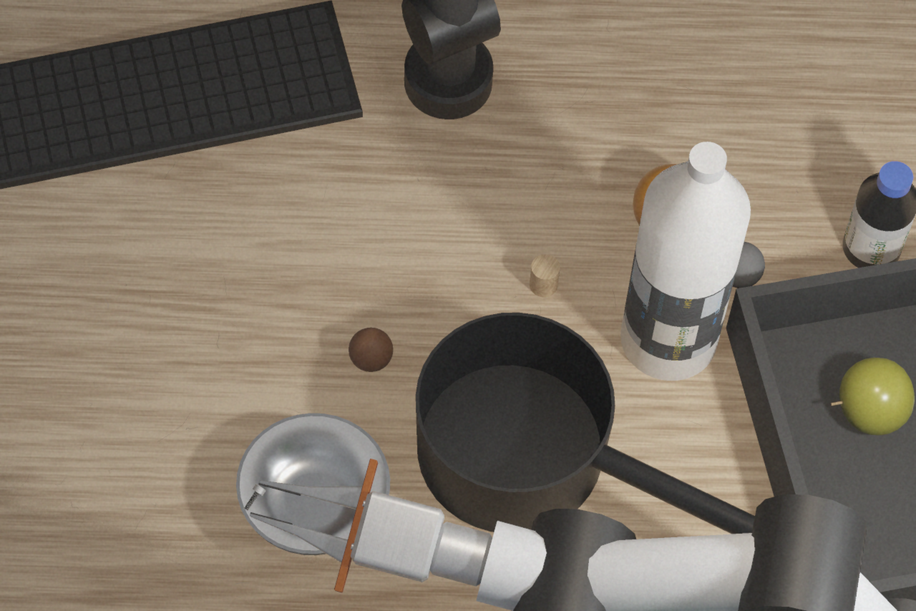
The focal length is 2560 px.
How far is the pot located at (530, 427) located from pixel (565, 606)? Roughly is fine. Answer: 0.4 metres
Give me the range from the camera to the bottle located at (684, 265). Roughly is fine. Answer: 2.1 metres
I want to know how far the cylinder located at (544, 275) is from the camera. Roughly is fine. Answer: 2.3 metres
Distance of the ball located at (371, 349) from the lens? Roughly is fine. Answer: 2.3 metres
Check which of pixel (567, 95) and pixel (565, 606) is farther from the camera. Answer: Pixel (567, 95)
Is pixel (181, 191) further back in the scene than pixel (640, 606)? Reply YES or NO. Answer: YES
